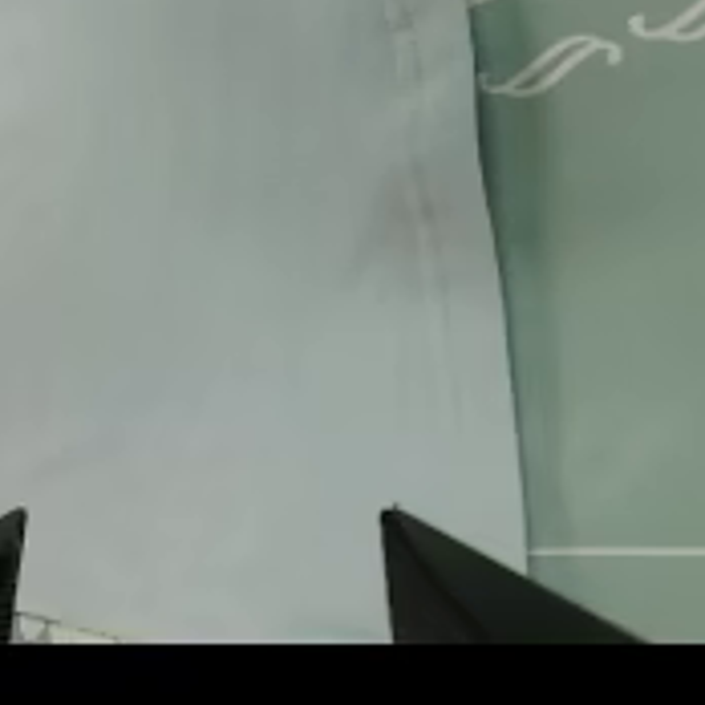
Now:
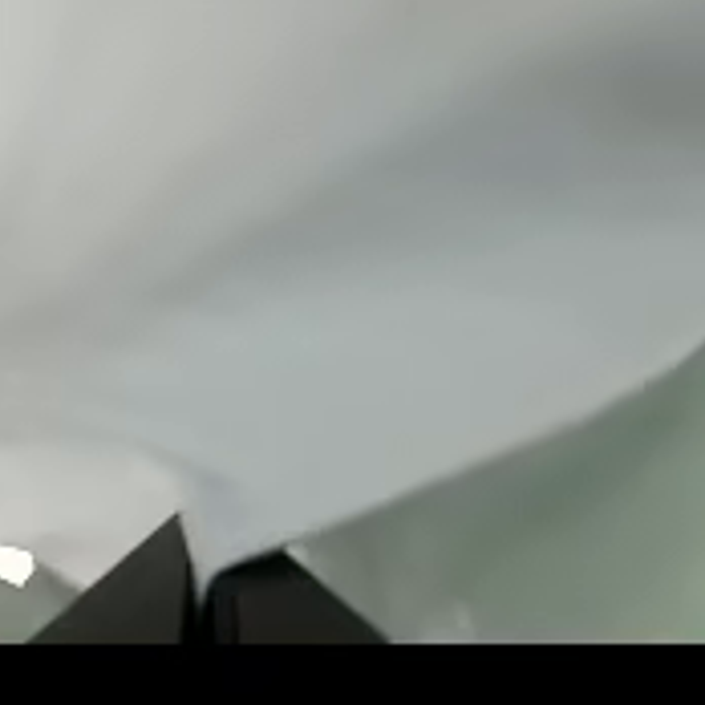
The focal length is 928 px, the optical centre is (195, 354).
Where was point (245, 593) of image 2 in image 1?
on the gripper
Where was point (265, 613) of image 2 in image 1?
on the gripper
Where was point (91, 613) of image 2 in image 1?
on the gripper
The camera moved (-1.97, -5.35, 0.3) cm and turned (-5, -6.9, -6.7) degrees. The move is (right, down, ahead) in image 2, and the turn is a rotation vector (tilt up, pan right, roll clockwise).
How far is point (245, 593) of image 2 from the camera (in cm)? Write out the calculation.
Same point in image 1: it moves with the camera, so can't triangulate
Depth by eye ≈ 15.1 cm
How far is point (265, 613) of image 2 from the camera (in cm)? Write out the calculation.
Same point in image 1: it moves with the camera, so can't triangulate
Depth by eye ≈ 14.3 cm
